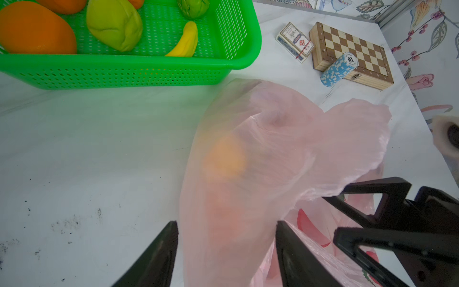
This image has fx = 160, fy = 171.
If we want the banana and the green pear-like fruit at 113,20 less likely to touch, which way should the banana be nudged sideways in the picture, right or left? right
Scanning the photo from its right edge to its left, does the centre come before or after the green basket at 101,67? before
Placing cropped thumbnails of the green pear-like fruit at 113,20 and the banana side by side in their original left-to-right order, which would be at the left end, the banana or the green pear-like fruit at 113,20? the green pear-like fruit
